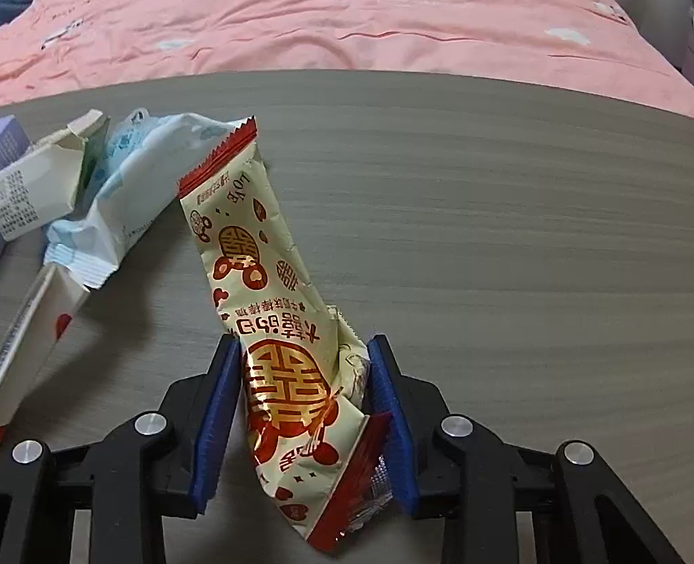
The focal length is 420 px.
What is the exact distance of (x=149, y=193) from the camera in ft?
0.496

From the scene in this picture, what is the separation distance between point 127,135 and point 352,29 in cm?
40.3

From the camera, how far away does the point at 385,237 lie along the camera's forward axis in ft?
0.547

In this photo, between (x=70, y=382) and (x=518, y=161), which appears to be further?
(x=518, y=161)

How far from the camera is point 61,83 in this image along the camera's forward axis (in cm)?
43.7

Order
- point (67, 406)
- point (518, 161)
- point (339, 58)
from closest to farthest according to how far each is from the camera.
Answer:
point (67, 406), point (518, 161), point (339, 58)

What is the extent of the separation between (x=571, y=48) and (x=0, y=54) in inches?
46.13

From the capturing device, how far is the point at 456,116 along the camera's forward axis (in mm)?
212

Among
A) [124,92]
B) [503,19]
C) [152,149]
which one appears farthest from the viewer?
[503,19]

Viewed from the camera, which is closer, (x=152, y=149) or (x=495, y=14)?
(x=152, y=149)

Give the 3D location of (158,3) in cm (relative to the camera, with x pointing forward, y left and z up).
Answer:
(59.7, 34.3, 51.6)

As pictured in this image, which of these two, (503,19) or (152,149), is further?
(503,19)

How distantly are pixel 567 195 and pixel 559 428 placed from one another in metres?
0.112

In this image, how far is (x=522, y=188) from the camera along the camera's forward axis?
181mm

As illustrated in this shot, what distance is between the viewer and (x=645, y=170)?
0.627ft

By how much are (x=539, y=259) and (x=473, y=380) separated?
0.061 meters

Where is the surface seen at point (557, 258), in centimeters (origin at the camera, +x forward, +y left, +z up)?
(16.0, -8.8, 0.8)

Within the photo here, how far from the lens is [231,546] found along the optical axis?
0.103 m

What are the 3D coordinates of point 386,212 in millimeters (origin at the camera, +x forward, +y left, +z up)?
(174, -17, 29)

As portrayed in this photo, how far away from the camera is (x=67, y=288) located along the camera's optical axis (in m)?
0.114

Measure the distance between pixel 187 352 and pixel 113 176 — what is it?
0.070 m

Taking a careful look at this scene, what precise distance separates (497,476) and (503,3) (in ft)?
2.384

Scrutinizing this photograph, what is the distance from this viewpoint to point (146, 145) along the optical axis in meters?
0.144
